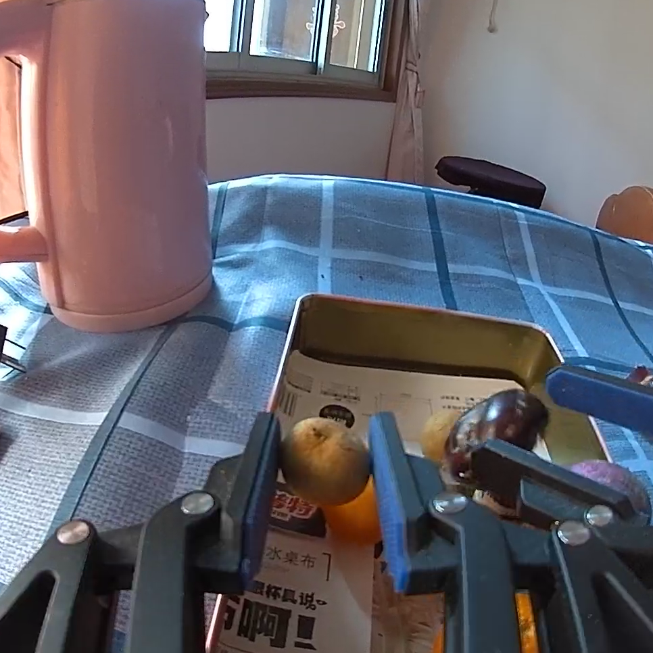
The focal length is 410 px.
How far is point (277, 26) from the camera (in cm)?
131.4
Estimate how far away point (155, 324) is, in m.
0.26
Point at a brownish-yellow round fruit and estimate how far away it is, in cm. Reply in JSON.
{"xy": [322, 456], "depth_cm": 10.6}
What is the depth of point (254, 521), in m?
0.08
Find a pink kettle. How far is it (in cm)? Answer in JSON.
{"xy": [111, 54], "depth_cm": 17.4}
